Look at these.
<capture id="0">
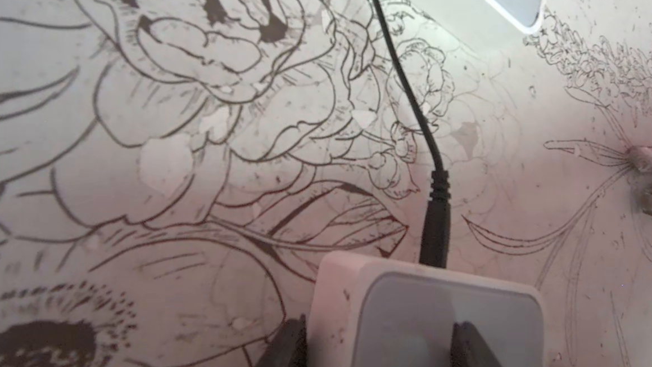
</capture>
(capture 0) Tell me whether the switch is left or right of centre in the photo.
right
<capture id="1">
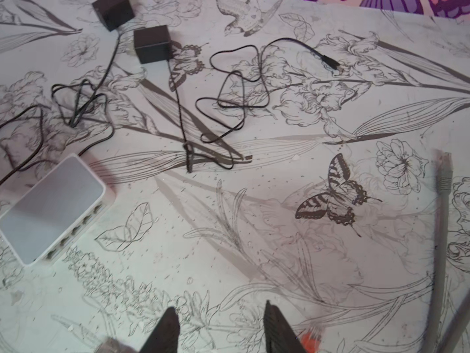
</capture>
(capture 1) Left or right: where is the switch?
left
